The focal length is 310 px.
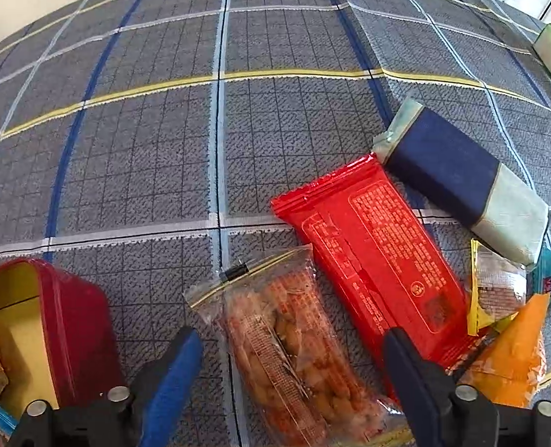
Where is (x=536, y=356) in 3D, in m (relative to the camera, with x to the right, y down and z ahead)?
(0.111, 0.054, 0.087)

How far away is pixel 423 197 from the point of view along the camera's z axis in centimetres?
15.4

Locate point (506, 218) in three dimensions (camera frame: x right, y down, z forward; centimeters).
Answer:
(12.5, -0.6, 13.3)

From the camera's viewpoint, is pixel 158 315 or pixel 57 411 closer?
pixel 57 411

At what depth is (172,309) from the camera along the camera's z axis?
0.131m

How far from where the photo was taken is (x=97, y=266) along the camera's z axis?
0.139 metres

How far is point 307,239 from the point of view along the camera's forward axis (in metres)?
0.134

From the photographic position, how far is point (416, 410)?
0.069 meters

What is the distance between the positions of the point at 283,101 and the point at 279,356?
146 millimetres

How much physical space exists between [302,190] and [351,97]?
0.086 metres

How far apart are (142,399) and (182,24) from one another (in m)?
0.278

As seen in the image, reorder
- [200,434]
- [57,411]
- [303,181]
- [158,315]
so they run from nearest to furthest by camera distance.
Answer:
[57,411]
[200,434]
[158,315]
[303,181]

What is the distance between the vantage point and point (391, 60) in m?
0.199

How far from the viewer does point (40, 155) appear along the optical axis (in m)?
0.170

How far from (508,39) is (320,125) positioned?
0.326 m

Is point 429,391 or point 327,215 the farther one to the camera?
point 327,215

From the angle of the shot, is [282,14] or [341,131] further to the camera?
[282,14]

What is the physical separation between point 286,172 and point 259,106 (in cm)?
5.2

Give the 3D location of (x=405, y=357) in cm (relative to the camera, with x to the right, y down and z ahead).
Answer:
(4.2, 4.3, 8.6)

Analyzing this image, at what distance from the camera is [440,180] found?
0.466 ft

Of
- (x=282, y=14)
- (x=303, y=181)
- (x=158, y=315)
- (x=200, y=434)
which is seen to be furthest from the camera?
(x=282, y=14)

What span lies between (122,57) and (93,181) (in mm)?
125

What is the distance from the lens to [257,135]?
16.8cm
